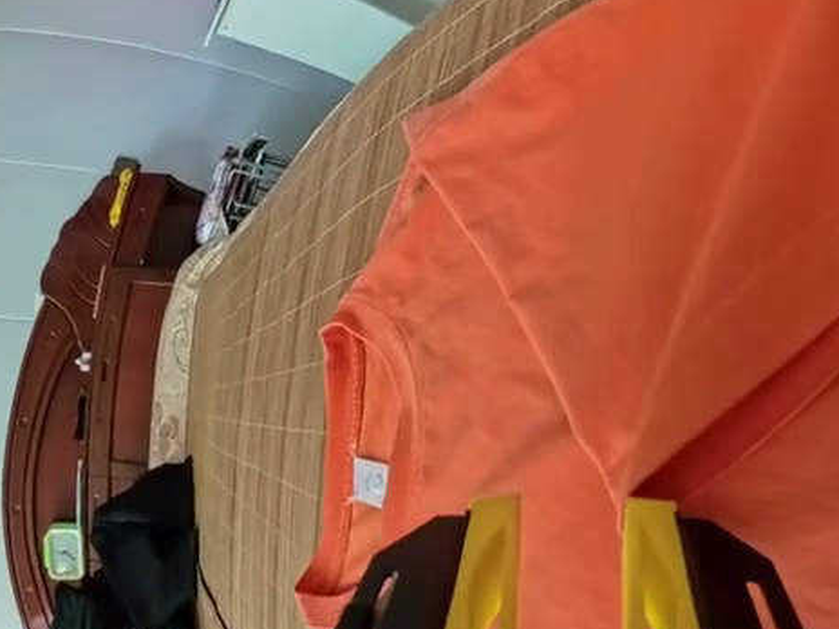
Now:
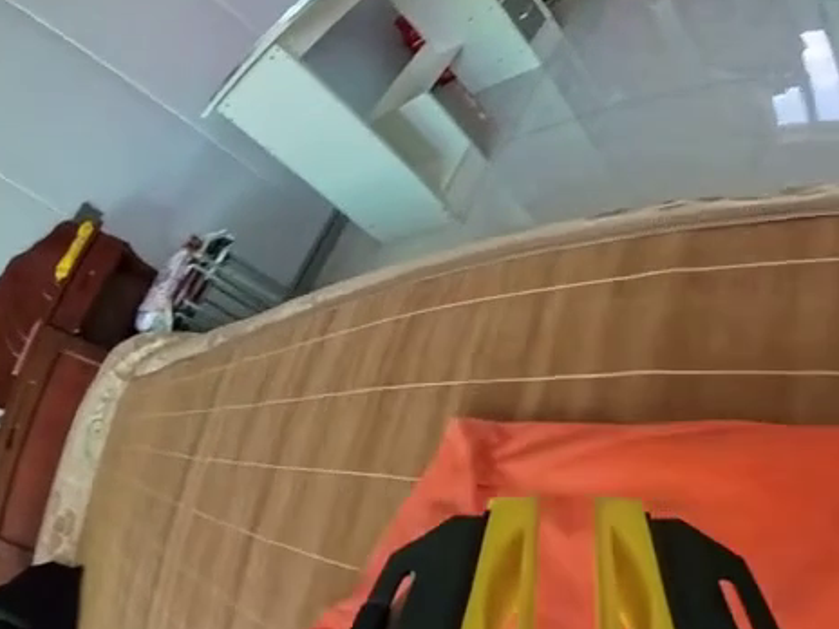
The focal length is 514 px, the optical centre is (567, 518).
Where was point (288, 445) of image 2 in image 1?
[309, 225]
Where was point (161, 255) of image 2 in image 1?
[204, 175]
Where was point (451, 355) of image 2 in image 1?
[414, 74]
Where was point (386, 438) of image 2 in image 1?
[372, 161]
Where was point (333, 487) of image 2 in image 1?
[339, 225]
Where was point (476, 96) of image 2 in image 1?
out of view
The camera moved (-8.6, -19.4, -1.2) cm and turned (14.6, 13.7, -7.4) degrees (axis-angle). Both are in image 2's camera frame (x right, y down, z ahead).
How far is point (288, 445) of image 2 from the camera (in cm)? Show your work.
Same point in image 1: (309, 225)
Lens distortion: too large to triangulate
Depth ≈ 54.2 cm
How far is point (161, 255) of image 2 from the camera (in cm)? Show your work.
Same point in image 1: (204, 175)
Lens distortion: too large to triangulate
Depth ≈ 154.5 cm
